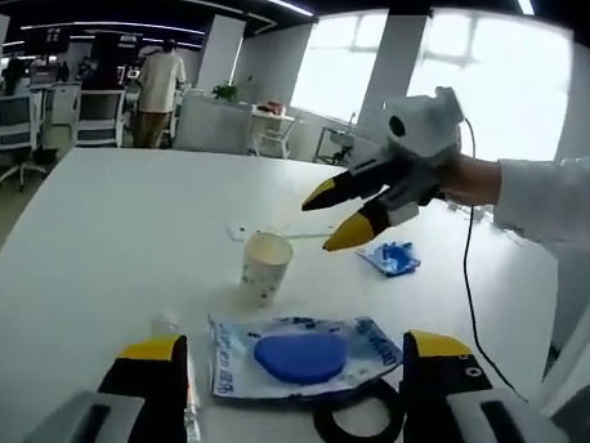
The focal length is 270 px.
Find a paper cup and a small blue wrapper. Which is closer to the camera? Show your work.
Paper cup: pixel (268, 253), depth ≈ 38.0 cm
Small blue wrapper: pixel (392, 258), depth ≈ 56.2 cm
Compare the depths: 38.0 < 56.2
Closer: paper cup
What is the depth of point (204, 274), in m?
0.38
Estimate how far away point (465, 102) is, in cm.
210.5
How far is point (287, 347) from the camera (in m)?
0.29
